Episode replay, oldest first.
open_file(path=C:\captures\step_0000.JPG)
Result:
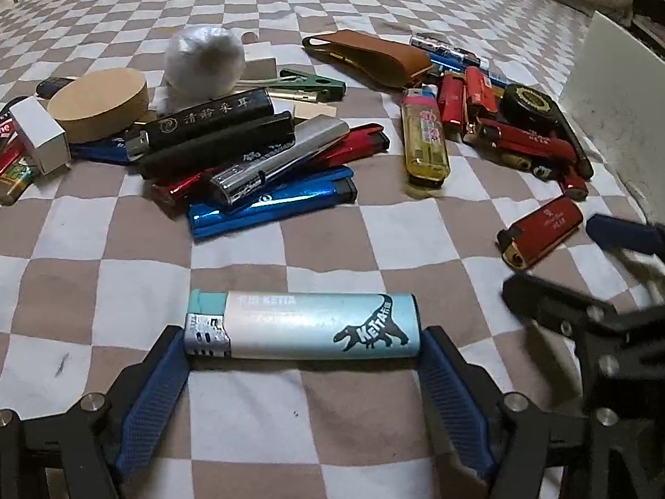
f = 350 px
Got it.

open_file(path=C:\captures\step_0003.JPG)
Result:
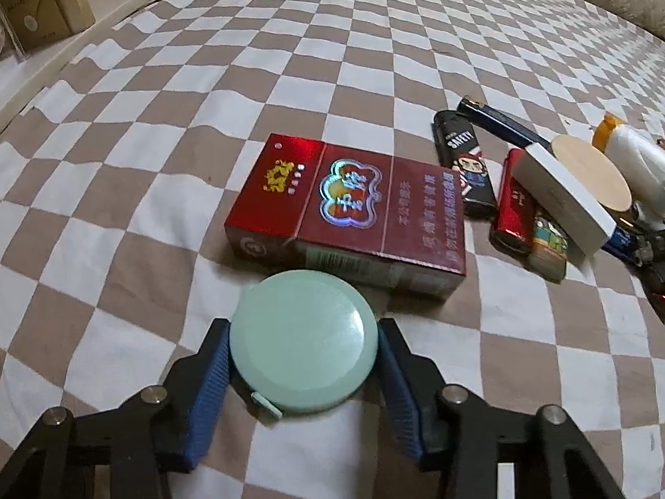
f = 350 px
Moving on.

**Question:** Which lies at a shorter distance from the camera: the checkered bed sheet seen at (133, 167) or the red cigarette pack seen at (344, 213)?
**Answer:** Looking at the checkered bed sheet seen at (133, 167) and the red cigarette pack seen at (344, 213), what sits nearer the lens is the red cigarette pack.

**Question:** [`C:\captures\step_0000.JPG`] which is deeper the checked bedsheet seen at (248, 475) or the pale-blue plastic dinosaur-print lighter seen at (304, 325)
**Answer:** Between the checked bedsheet seen at (248, 475) and the pale-blue plastic dinosaur-print lighter seen at (304, 325), the object deeper in the scene is the pale-blue plastic dinosaur-print lighter.

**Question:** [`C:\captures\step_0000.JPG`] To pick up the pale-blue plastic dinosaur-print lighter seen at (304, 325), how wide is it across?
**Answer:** The pale-blue plastic dinosaur-print lighter seen at (304, 325) is approximately 2.3 centimeters in width.

